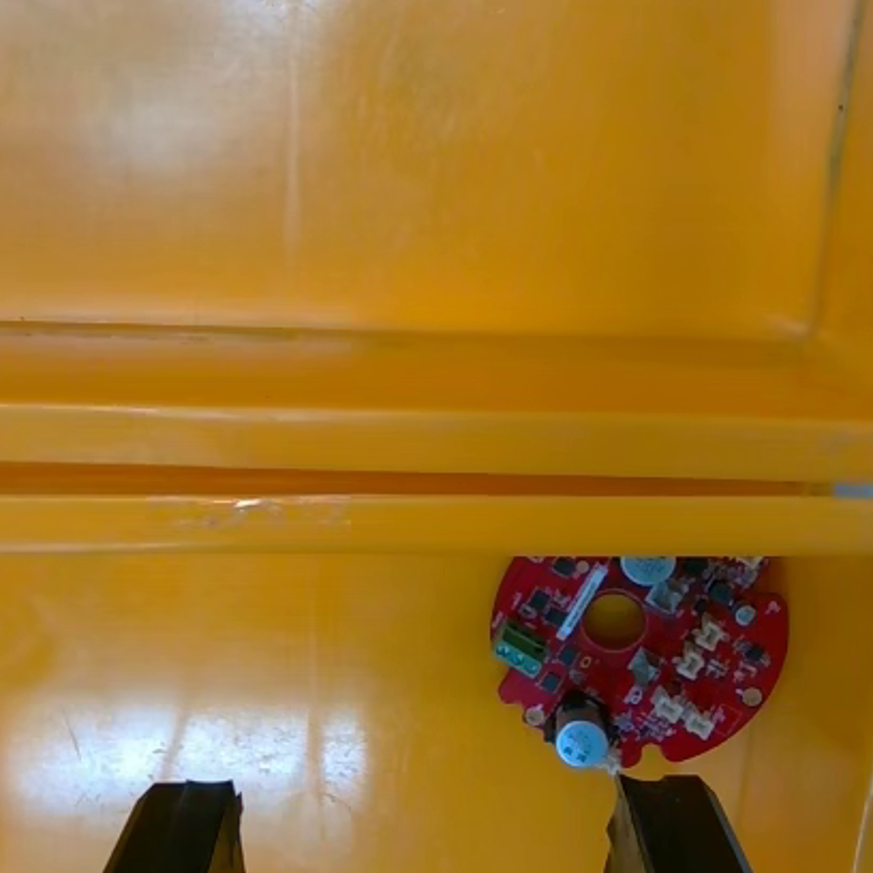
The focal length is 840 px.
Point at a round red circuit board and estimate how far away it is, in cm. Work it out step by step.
Pixel: (690, 660)
Endpoints: (506, 661), (782, 661)
Apparent size = 782 - 506 = 276 px
Actual size ≈ 8.6 cm
Depth = focal length * actual size / apparent size = 840 * 8.6 / 276 = 26.2 cm
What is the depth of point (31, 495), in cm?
18.7
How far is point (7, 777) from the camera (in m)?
0.29
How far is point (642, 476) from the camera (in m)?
0.19
